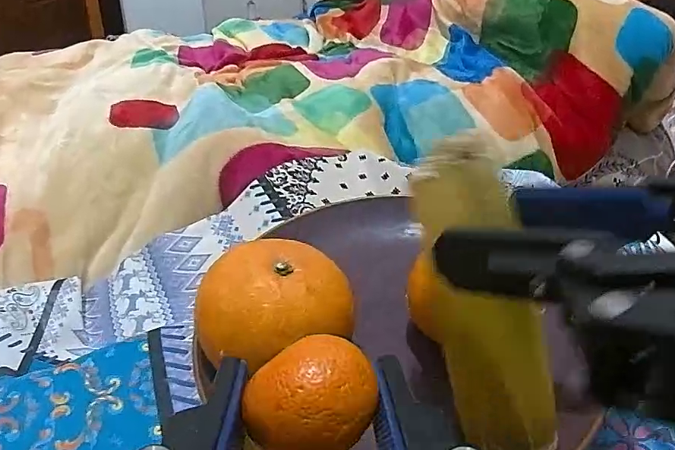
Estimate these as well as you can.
Q1. A point further along the ray from the banana at (493, 325) past the small orange at (311, 401) lies on which side of the small orange at (311, 401), right or left?
A1. left

Q2. Turning the picture a quarter turn counterclockwise, is the small orange at (311, 401) then above or below the banana at (493, 325)?
A2. below

